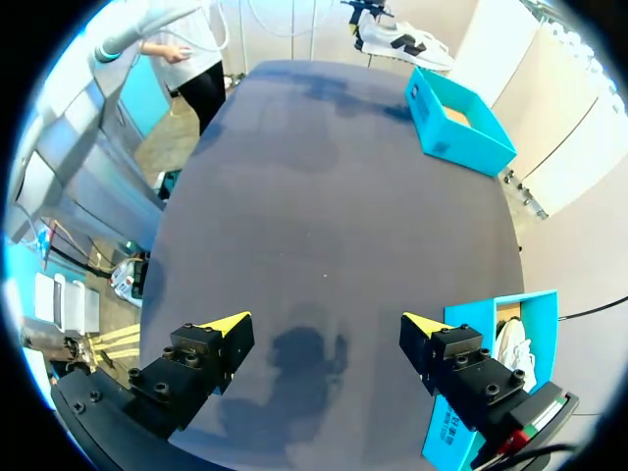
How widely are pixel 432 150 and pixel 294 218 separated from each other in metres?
0.418

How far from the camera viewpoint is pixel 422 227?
1.364 feet

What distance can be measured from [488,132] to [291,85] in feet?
2.392

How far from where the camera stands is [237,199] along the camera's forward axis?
40.5 cm

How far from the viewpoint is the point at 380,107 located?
56.1 cm

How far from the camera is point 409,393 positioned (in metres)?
0.295

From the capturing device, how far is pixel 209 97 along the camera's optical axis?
0.779 metres

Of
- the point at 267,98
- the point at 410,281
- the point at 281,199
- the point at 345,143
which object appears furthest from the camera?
the point at 267,98

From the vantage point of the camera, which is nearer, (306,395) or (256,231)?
(306,395)

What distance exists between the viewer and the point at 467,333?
0.216ft

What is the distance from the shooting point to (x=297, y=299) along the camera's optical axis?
347 mm

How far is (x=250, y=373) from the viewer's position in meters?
0.293

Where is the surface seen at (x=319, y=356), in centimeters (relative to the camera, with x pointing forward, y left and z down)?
(31.6, 1.4, 19.7)

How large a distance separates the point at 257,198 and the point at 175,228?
20.6cm

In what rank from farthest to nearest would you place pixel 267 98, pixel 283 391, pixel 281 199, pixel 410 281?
pixel 267 98 → pixel 281 199 → pixel 410 281 → pixel 283 391

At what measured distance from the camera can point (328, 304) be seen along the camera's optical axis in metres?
0.348

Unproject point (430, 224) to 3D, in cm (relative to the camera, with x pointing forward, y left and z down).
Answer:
(42.0, -22.9, -3.8)

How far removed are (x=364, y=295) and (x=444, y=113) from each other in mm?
466

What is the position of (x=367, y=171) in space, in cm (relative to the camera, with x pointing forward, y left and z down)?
(45.5, -9.3, -16.3)

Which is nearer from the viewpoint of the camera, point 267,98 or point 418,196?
point 418,196

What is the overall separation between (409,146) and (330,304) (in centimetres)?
46.2

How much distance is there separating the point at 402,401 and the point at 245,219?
1.569 ft
